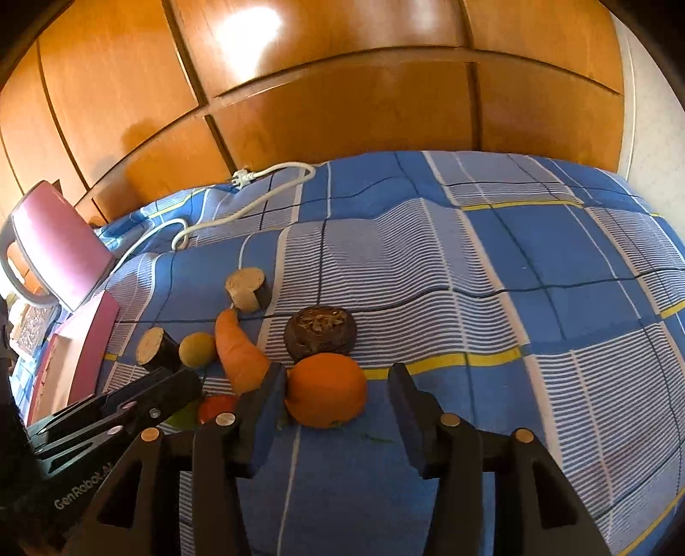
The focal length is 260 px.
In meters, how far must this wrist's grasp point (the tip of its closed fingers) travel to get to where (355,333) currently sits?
0.027

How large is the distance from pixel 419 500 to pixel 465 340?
9.0 cm

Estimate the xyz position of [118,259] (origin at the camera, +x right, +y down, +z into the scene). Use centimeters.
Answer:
(-42.0, -7.6, 37.4)

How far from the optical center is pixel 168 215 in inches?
15.78

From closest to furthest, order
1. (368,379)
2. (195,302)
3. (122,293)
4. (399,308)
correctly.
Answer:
1. (368,379)
2. (399,308)
3. (195,302)
4. (122,293)

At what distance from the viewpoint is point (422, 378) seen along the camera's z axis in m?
0.131

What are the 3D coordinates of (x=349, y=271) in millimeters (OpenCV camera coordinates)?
(10, -21, 199)

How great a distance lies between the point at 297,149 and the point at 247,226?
0.161 metres

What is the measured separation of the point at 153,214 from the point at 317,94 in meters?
0.364

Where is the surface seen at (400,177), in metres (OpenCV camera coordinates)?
(0.070, -0.134, 0.264)

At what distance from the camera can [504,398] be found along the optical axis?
0.110 m

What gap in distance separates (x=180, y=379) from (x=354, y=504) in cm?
11.0

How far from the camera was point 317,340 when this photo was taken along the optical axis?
14.4cm

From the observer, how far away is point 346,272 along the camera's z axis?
0.199 meters

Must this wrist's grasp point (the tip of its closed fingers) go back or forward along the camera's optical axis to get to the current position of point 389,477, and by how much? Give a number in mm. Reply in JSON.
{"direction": "back", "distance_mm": 27}

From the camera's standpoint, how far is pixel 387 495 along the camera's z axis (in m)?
0.096

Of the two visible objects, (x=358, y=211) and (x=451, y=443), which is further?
(x=358, y=211)

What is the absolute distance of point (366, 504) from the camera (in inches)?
3.73

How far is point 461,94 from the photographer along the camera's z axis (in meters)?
0.259

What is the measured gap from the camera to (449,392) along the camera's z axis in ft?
0.399

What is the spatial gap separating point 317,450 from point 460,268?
0.490 ft

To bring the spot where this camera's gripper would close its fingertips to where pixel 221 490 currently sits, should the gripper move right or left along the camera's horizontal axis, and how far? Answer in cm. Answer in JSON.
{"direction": "left", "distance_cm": 3.0}

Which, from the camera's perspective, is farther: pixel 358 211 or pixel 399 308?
pixel 358 211

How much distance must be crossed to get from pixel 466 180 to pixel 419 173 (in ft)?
0.186

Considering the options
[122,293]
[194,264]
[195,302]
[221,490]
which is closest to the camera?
[221,490]

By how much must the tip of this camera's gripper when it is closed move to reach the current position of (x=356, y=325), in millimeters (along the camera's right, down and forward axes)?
(10, -21, 23)

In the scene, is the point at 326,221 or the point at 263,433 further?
the point at 326,221
